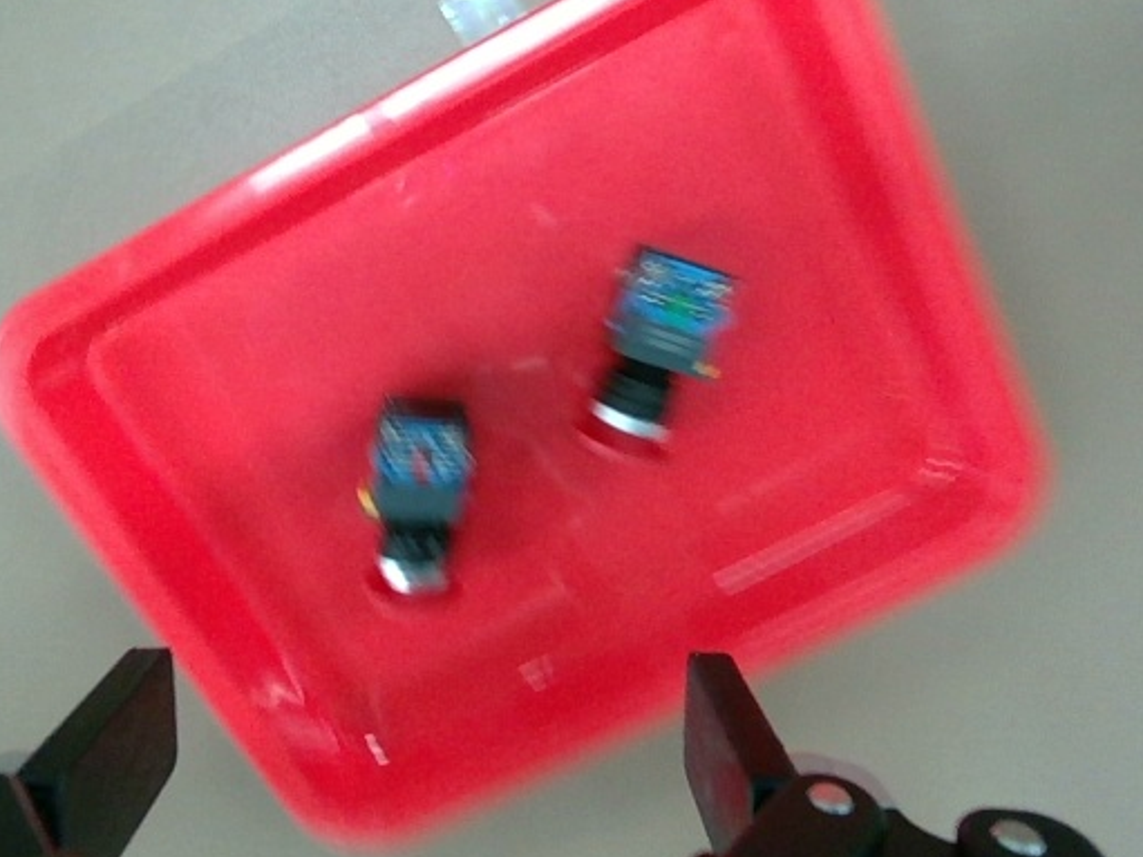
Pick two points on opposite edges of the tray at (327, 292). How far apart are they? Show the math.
Real span: about 33.3 cm
Opposite edges: (146, 617), (943, 186)
Span in the image = sqrt((943 - 146)^2 + (617 - 186)^2) = 906 px
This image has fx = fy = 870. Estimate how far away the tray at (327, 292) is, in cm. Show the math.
Depth = focal length * real span / span in the image = 870 * 33.3 / 906 = 32.0 cm
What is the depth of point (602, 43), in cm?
30.3
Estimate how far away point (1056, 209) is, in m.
0.332
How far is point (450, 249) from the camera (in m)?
0.326
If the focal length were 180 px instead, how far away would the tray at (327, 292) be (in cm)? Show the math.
Depth = focal length * real span / span in the image = 180 * 33.3 / 906 = 6.6 cm
